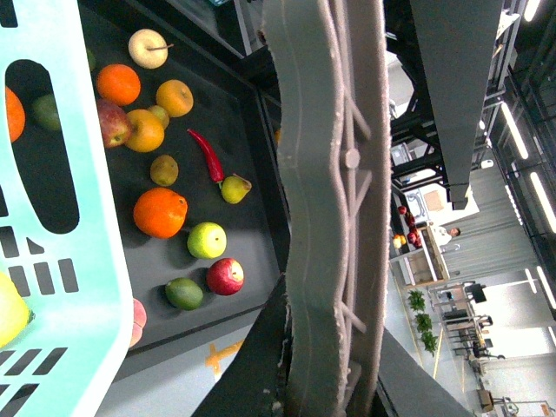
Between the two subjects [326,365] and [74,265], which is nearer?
[326,365]

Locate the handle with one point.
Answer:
(82, 174)

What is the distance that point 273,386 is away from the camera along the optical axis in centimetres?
6.1

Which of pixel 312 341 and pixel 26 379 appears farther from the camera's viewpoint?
pixel 26 379

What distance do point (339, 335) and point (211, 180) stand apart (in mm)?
847

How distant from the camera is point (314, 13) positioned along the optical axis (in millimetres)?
61

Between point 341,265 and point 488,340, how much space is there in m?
0.043

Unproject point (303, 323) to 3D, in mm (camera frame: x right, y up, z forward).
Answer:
(5, -20, 63)

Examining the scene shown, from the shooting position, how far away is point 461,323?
8.3cm

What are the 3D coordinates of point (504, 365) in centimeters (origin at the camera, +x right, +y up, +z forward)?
(4.6, -3.1, 7.0)

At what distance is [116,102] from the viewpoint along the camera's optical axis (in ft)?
2.110

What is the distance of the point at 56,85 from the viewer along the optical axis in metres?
0.197

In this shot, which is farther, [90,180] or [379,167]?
[90,180]

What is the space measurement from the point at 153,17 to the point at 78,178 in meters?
0.716

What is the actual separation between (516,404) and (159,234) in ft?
2.007

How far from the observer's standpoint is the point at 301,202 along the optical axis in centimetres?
6.7

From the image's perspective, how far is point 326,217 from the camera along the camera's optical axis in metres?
0.064

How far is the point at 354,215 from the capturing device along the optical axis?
0.216 feet
